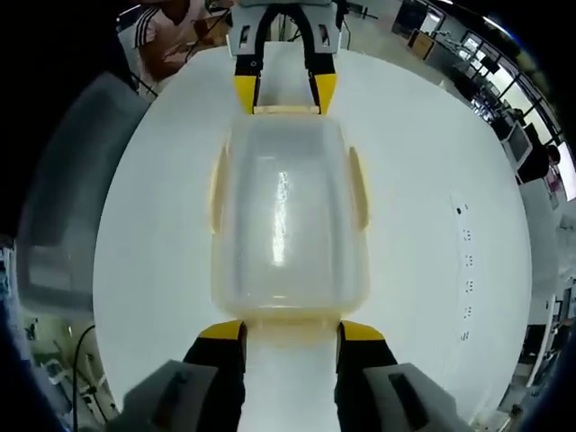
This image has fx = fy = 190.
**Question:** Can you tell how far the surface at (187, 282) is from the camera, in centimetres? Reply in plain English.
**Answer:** I'd say 18.1 centimetres.

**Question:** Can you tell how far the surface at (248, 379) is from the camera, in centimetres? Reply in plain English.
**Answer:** I'd say 15.8 centimetres.

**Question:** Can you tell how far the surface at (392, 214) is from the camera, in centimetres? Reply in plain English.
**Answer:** I'd say 20.9 centimetres.

